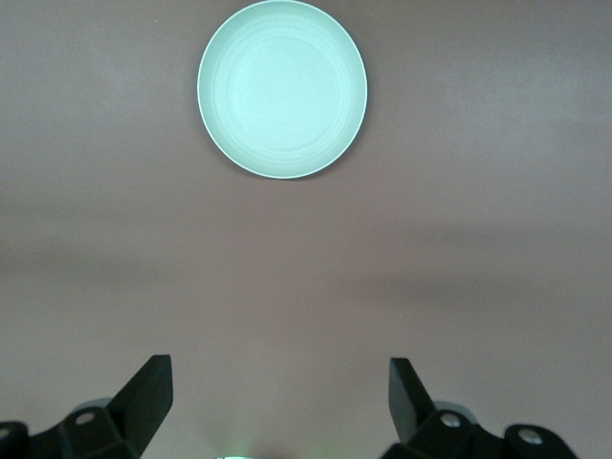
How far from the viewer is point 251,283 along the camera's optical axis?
57.3 cm

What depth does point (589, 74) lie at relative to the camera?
50.7cm

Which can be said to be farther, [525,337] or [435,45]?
[525,337]

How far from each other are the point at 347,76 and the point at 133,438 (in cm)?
48.5

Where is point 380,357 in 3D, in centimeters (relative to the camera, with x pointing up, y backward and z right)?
(-20.6, -60.2, 11.7)

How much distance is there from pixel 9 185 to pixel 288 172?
40.9 centimetres

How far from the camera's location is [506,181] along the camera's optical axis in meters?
0.540

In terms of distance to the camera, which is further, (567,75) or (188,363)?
(188,363)

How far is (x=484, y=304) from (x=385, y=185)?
251 millimetres

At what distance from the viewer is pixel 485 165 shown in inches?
21.08

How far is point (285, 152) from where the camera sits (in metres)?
0.526

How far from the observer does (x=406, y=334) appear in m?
0.594

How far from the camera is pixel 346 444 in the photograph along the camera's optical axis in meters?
0.643

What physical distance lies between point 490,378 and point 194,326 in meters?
0.494

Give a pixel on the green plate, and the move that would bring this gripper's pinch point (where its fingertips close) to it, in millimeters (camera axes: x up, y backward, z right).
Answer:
[282, 88], offset (256, -344, -25)

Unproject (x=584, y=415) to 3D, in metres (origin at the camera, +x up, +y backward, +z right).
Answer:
(-0.316, -0.628, 0.473)

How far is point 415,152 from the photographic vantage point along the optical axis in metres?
0.531

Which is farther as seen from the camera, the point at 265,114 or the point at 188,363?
the point at 188,363
